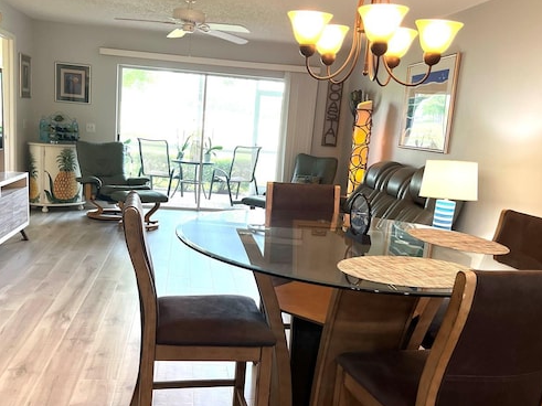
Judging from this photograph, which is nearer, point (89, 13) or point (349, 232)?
point (349, 232)

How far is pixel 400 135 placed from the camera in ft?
18.1

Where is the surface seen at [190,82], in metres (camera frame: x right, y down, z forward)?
(-1.07, -1.60, 7.07)

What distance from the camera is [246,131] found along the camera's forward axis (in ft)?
24.1

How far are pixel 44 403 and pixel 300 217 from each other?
1550mm

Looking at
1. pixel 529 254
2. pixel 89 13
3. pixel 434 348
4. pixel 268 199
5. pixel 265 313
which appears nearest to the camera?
pixel 434 348

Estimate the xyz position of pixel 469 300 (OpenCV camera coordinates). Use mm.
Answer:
(463, 229, 1257)

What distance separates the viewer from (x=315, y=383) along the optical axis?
1.91 metres

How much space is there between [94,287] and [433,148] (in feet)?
10.1

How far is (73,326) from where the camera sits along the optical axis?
3.03 m

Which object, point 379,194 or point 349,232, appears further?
point 379,194

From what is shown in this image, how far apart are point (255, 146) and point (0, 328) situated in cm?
483

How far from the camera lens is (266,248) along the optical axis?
6.86 feet

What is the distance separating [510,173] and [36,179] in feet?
16.6

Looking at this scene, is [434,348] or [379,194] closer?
[434,348]

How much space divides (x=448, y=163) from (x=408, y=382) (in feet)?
7.69

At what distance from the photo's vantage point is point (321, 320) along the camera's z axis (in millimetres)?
1960

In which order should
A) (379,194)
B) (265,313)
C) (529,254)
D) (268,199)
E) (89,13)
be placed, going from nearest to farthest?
(265,313) → (529,254) → (268,199) → (379,194) → (89,13)

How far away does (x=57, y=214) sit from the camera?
617cm

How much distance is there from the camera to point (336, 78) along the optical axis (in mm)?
7214

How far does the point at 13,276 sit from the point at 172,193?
3657 mm

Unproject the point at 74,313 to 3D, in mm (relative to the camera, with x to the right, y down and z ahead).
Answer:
(-1214, 685, 3212)

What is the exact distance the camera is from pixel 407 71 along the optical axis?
548 cm
